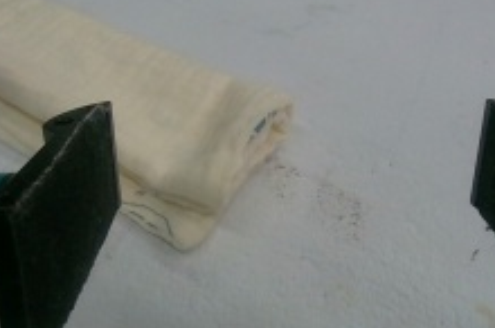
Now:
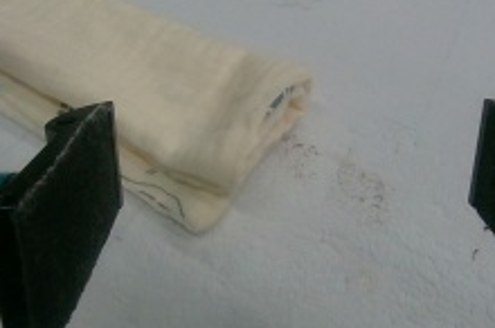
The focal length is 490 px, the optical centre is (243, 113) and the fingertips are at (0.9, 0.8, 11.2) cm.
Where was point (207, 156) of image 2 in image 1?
[195, 178]
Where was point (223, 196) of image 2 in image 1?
[210, 216]
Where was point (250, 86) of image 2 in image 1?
[235, 111]
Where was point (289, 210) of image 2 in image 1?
[271, 228]
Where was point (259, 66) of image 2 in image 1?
[244, 92]
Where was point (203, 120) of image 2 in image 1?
[191, 144]
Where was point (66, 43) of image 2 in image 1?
[60, 70]
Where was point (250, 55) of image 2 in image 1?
[236, 81]
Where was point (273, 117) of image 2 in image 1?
[257, 141]
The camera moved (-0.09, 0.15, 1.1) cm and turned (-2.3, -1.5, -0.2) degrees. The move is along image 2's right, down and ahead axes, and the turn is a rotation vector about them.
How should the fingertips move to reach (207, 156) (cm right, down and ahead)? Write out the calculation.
In image 1: (195, 178)
Lens distortion: small
Corrected for the turn = (195, 178) rotated by (2.3, 1.5, 0.2) degrees = (208, 158)
Shift in y = 158 − 156 = 2 px, too small to triangulate
Estimated depth ≈ 16.9 cm
Right of the camera = (x − centre x) × depth ÷ focal length = (207 − 243) × 16.9 ÷ 490 = -1.2 cm
Down from the camera = (y − centre y) × depth ÷ focal length = (156 − 113) × 16.9 ÷ 490 = 1.5 cm
From the fingertips = (right, down, depth) − fingertips = (-1.2, 1.5, 16.9) − (0.9, 0.8, 11.2) = (-2.1, 0.7, 5.7) cm
Between the fingers? no
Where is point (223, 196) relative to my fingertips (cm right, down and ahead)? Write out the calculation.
In image 1: (210, 216)
Lens distortion: small
Corrected for the turn = (210, 216) rotated by (2.3, 1.5, 0.2) degrees = (223, 195)
Shift in y = 195 − 196 = -1 px, too small to triangulate
Estimated depth ≈ 17.2 cm
Right of the camera = (x − centre x) × depth ÷ focal length = (223 − 243) × 17.2 ÷ 490 = -0.7 cm
Down from the camera = (y − centre y) × depth ÷ focal length = (196 − 113) × 17.2 ÷ 490 = 2.9 cm
From the fingertips = (right, down, depth) − fingertips = (-0.7, 2.9, 17.2) − (0.9, 0.8, 11.2) = (-1.6, 2.1, 6.0) cm
Between the fingers? no
